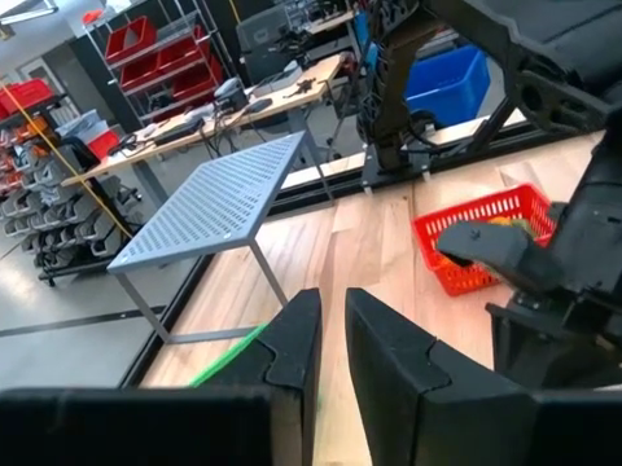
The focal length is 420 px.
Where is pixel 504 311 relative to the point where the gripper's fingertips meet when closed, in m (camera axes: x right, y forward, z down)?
(0.105, 0.134, 0.025)

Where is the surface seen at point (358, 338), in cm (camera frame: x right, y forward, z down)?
(1.0, 9.0, 2.3)

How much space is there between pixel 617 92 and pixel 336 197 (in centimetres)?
60.0

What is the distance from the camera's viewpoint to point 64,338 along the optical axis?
2521 millimetres

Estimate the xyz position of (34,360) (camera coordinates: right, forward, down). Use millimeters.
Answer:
(-1663, 2436, 767)

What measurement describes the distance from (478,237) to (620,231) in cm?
7.9

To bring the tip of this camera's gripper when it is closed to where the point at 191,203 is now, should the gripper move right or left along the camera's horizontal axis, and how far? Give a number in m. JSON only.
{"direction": "left", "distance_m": 0.192}

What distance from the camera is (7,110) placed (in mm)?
2469

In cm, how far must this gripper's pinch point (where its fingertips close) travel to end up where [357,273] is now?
49.8

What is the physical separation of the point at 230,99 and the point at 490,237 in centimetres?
219.5

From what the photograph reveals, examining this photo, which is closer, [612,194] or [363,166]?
[612,194]

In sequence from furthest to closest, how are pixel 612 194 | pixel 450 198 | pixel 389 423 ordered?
pixel 450 198
pixel 612 194
pixel 389 423

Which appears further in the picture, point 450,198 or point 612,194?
point 450,198

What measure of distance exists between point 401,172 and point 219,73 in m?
3.944

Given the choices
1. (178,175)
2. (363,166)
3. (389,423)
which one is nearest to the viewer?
(389,423)

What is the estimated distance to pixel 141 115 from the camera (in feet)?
15.482

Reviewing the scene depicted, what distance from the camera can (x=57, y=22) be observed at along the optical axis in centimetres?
441.7

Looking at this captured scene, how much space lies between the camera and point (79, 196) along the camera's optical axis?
108.29 inches

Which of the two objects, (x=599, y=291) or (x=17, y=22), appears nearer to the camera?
(x=599, y=291)

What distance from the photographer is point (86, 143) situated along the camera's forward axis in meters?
2.455

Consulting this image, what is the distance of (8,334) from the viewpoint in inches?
112.52

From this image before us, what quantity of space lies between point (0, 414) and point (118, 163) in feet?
8.304

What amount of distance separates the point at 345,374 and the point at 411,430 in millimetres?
420

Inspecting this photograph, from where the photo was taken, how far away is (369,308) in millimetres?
91

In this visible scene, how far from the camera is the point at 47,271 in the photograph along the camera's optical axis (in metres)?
3.179

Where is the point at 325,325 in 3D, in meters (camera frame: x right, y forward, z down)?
(0.019, 0.540, 0.119)

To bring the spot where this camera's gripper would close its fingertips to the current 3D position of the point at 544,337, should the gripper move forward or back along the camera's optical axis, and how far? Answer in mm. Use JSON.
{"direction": "forward", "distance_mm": 117}
